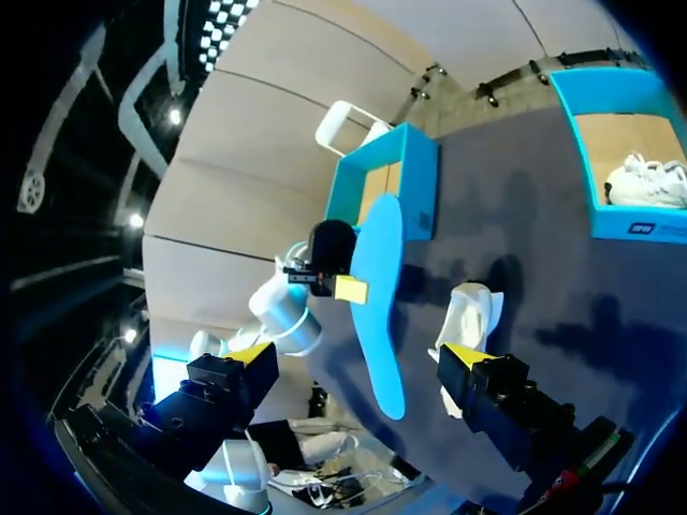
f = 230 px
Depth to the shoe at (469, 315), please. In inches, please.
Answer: 16.5
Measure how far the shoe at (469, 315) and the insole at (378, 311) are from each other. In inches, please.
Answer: 11.9
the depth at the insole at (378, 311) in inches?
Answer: 8.4
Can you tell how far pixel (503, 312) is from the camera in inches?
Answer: 15.1
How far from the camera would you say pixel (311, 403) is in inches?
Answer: 89.0
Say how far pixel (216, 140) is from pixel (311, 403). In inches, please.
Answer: 112.7
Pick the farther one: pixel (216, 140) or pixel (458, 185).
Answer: pixel (216, 140)
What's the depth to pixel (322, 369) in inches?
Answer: 36.1
